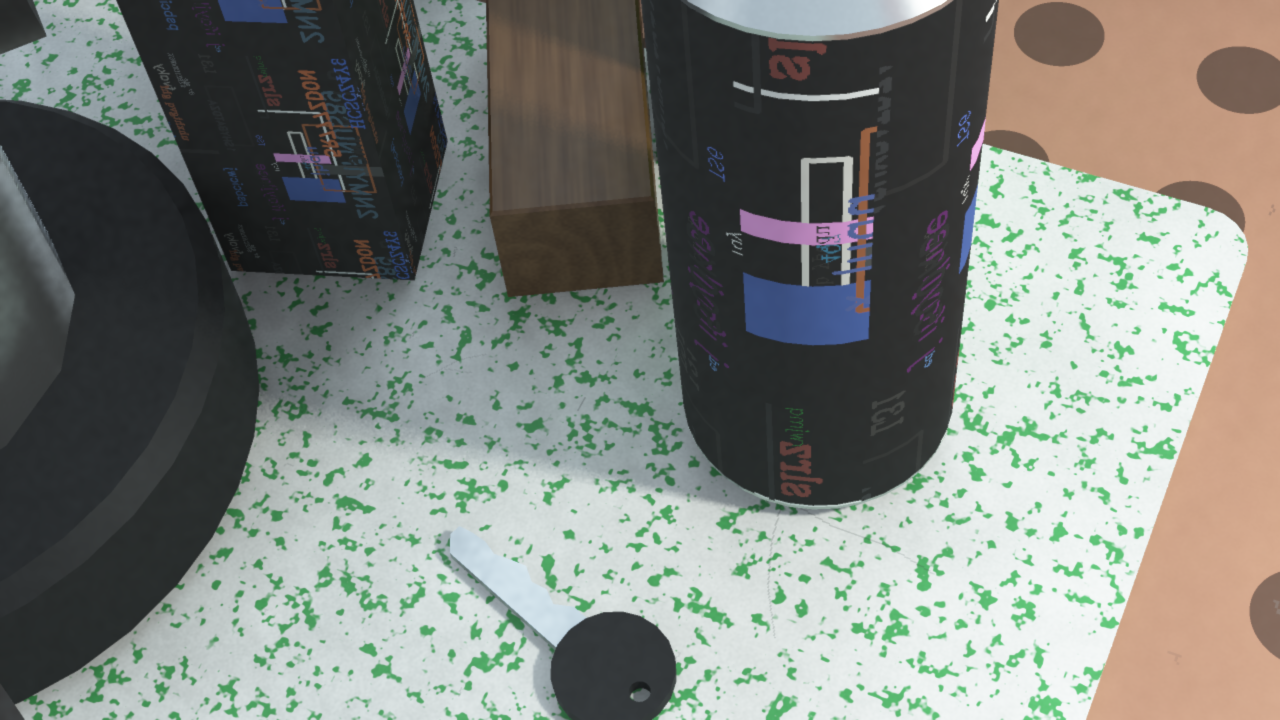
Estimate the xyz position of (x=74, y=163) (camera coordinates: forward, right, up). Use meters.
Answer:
(0.373, -0.114, 0.040)

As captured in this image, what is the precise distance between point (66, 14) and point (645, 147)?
0.165 metres

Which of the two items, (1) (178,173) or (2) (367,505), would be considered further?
(1) (178,173)

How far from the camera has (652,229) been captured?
0.373 meters

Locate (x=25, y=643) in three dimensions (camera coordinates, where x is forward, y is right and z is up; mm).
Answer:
(328, -109, -50)

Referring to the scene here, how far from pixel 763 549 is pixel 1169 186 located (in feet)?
0.410

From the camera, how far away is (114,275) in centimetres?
35.6

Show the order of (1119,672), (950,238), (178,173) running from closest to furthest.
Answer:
(950,238), (1119,672), (178,173)

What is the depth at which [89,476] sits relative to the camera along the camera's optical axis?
330 millimetres

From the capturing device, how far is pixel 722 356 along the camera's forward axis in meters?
0.320

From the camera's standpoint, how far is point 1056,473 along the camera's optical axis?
355mm

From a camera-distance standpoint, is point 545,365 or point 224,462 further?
point 545,365

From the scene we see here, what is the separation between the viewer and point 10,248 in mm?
323

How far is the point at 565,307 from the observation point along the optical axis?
1.268 feet

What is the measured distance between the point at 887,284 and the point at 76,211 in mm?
168

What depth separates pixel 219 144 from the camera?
0.363m

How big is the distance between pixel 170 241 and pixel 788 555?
0.134 meters
